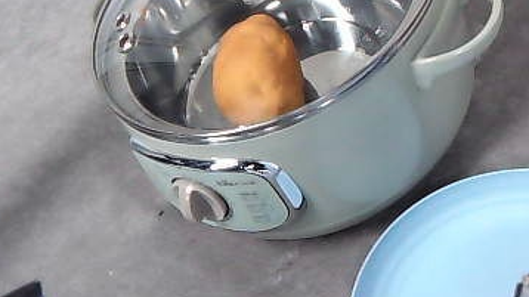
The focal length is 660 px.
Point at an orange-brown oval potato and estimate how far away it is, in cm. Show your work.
Location: (256, 77)
Opposite edges: (213, 79), (297, 58)
Size in pixels = sqrt((297 - 213)^2 + (79 - 58)^2) = 87 px
True size: about 6.0 cm
Depth = focal length * true size / size in pixels = 660 * 6.0 / 87 = 45.5 cm
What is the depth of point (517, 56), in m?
0.500
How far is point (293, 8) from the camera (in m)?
0.527
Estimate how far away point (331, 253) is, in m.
0.465
